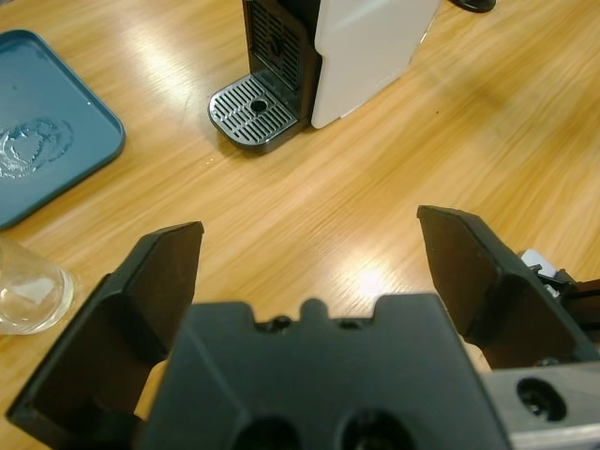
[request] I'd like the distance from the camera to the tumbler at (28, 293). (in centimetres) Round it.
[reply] 20 centimetres.
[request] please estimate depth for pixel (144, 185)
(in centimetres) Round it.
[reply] 29 centimetres.
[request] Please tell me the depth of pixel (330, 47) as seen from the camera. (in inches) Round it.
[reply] 9 inches.
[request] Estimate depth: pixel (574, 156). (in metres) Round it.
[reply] 0.40 metres.
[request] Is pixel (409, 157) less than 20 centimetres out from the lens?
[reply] No.
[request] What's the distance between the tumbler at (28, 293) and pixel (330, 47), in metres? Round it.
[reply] 0.30 metres.
